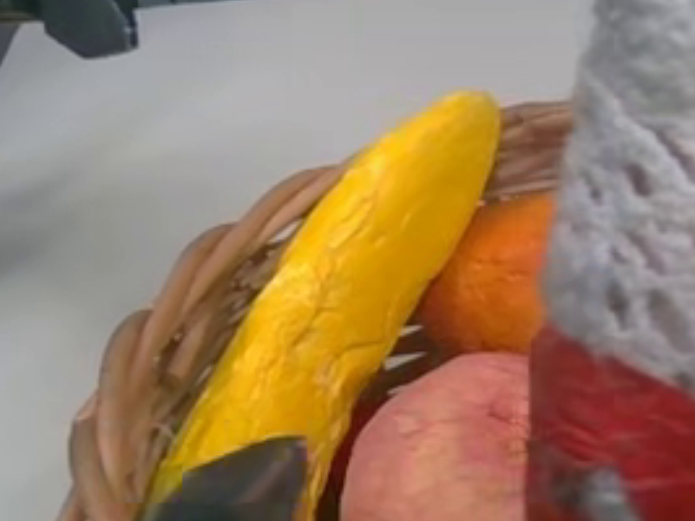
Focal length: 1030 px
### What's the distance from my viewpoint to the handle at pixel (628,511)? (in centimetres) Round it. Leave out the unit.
7

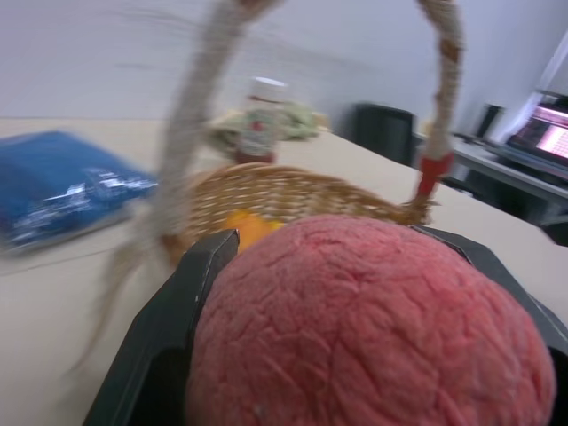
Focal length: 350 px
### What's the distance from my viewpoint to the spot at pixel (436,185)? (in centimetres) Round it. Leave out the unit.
26

